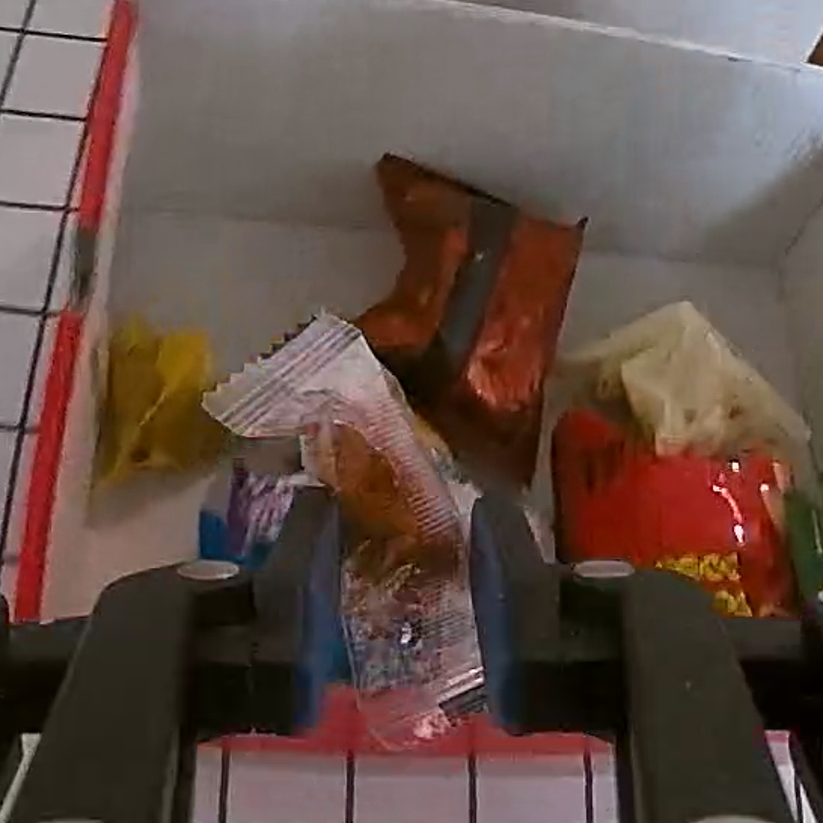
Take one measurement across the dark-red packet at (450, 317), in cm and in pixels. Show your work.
Physical size ≈ 6.3 cm
Edge pixels: (376, 301), (557, 341)
Size in pixels = √((557 - 376)² + (341 - 301)²) = 185 px
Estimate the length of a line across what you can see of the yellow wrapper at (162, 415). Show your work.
Physical size ≈ 4.8 cm
Edge pixels: (162, 329), (162, 477)
Size in pixels = 477 - 329 = 148 px
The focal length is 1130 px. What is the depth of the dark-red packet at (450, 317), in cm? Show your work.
Depth = focal length · physical size / size in pixels = 1130 · 6.3 / 185 = 38.5 cm
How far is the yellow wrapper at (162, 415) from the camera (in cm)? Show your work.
Depth = focal length · physical size / size in pixels = 1130 · 4.8 / 148 = 36.6 cm
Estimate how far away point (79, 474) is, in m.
0.295
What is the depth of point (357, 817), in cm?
31.0
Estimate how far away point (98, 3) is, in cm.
48.9
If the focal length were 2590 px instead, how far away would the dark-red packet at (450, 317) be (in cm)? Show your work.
Depth = focal length · physical size / size in pixels = 2590 · 6.3 / 185 = 88.2 cm
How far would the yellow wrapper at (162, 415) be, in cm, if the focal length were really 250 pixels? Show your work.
Depth = focal length · physical size / size in pixels = 250 · 4.8 / 148 = 8.1 cm
